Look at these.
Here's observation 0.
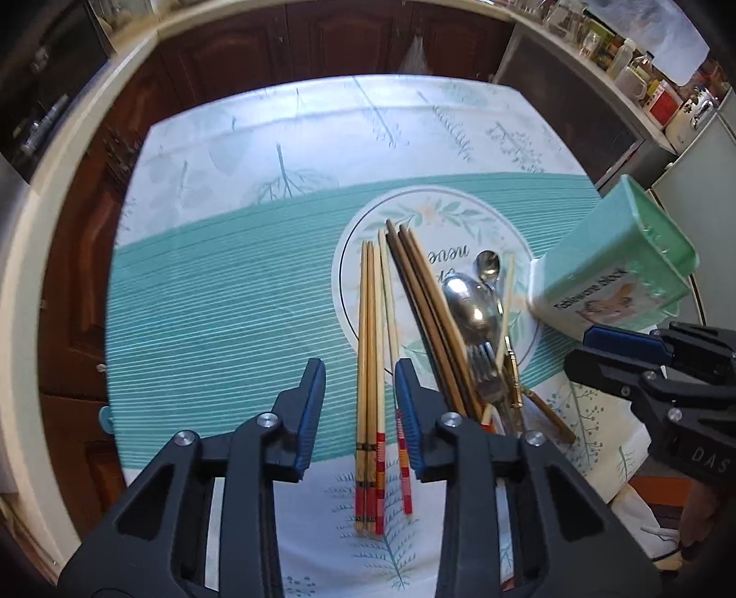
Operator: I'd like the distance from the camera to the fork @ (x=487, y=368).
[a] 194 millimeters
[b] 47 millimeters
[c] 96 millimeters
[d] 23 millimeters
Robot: a
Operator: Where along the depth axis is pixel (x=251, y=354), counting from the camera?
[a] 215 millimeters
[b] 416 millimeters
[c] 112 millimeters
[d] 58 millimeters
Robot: a
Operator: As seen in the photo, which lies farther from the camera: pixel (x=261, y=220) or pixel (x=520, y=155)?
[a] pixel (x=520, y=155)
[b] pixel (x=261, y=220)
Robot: a
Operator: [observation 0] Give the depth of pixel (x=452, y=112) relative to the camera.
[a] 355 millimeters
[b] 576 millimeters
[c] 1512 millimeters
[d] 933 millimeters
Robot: a
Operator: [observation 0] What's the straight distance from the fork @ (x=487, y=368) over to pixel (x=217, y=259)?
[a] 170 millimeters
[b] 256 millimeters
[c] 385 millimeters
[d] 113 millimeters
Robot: b
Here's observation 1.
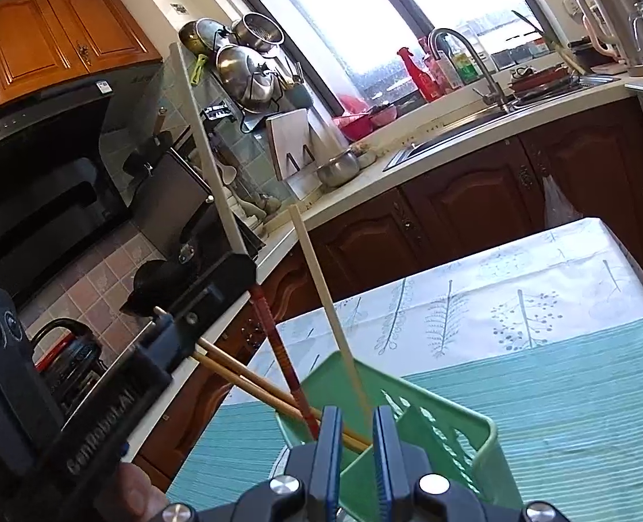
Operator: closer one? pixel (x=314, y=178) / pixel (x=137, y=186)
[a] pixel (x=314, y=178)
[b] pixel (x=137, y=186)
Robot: b
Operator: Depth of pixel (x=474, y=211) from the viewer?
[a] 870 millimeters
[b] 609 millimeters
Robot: a
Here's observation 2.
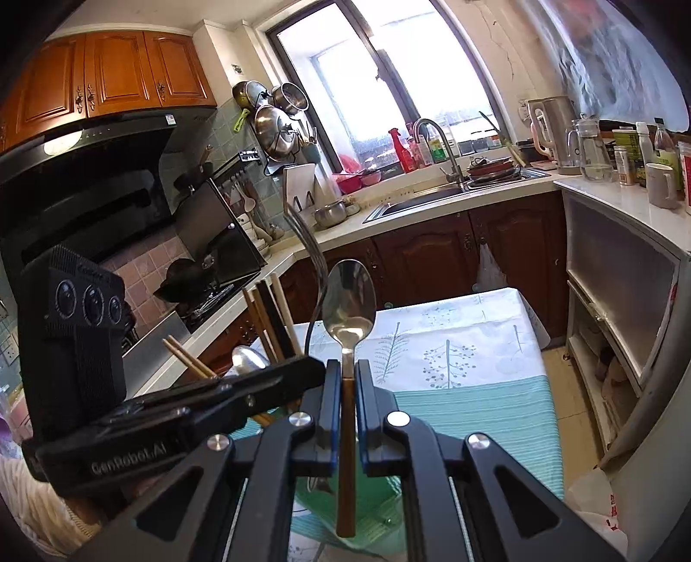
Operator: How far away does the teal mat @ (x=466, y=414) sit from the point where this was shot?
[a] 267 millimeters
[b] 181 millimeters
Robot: a
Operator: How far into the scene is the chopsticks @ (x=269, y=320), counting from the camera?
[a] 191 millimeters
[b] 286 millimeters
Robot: a
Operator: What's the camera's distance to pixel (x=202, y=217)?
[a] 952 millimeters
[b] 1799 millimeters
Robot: a
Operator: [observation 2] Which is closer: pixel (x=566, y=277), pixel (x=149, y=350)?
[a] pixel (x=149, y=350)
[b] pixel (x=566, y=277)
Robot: a
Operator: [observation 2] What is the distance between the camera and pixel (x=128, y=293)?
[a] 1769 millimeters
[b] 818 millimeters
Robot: b
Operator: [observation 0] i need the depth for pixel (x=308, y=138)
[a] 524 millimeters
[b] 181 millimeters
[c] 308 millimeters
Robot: c
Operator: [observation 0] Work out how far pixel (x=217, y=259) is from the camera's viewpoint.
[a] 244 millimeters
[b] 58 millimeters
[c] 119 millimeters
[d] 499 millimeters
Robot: a
